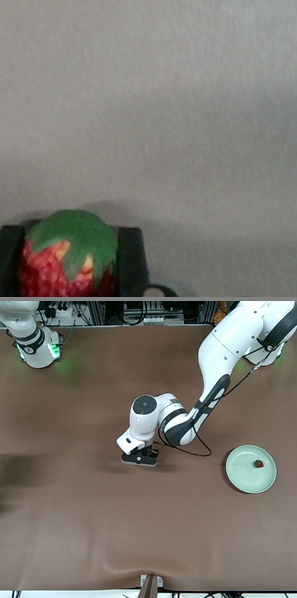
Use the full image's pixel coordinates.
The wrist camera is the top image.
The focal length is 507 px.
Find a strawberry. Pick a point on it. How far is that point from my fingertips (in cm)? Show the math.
Where the fingertips would meet: at (70, 275), depth ≈ 16.4 cm
Strawberry: at (67, 287), depth ≈ 12.9 cm
Forward = object depth - fingertip depth = 12.9 - 16.4 = -3.5 cm
Right of the fingertips ≈ 0.1 cm
Down from the fingertips ≈ -1.1 cm
Straight-line distance = √(forward² + right² + down²) = √((-3.5)² + 0.1² + (-1.1)²) = 3.7 cm
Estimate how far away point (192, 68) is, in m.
0.166
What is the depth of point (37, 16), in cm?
16.3
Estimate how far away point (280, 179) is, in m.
0.165
